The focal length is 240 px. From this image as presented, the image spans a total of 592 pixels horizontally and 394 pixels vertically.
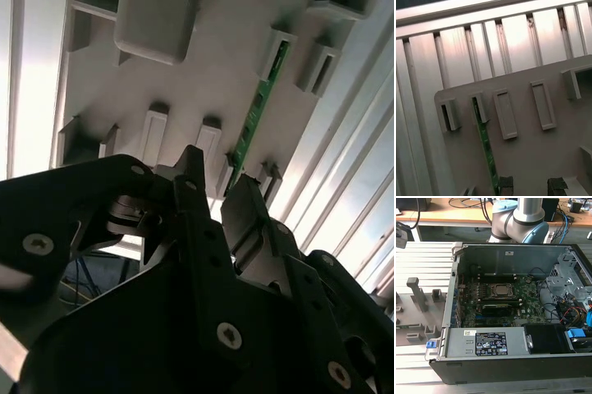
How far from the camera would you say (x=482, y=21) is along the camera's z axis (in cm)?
30.9

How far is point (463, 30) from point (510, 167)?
0.180m

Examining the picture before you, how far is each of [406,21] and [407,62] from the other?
52 millimetres

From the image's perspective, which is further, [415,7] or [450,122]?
[415,7]

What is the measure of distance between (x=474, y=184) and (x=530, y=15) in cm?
22.3

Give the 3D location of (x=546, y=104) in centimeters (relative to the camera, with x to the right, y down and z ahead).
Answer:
(6.2, 0.8, 28.5)

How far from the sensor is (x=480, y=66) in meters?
0.308

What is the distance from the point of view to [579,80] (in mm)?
290

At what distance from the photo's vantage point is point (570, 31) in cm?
29.8

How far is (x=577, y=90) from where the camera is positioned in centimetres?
25.4

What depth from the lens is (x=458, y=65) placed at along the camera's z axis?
1.020 feet

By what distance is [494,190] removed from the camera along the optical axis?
0.977 feet

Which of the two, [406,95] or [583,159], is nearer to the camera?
[583,159]

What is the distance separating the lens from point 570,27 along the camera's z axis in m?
0.298

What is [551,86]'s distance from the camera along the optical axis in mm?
292

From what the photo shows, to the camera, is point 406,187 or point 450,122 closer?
point 450,122

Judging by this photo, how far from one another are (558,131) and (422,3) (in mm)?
1089

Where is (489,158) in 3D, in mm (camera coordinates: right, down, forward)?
(-4, 70, 282)

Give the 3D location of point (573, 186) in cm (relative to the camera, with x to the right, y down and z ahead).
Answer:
(9.2, 10.2, 27.4)

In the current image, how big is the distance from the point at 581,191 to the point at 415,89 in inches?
9.17
